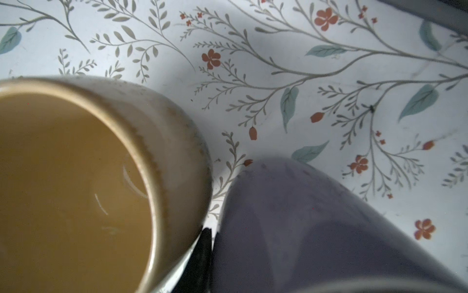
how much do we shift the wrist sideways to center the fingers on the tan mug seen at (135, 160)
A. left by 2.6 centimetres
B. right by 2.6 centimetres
A. left by 2.6 centimetres
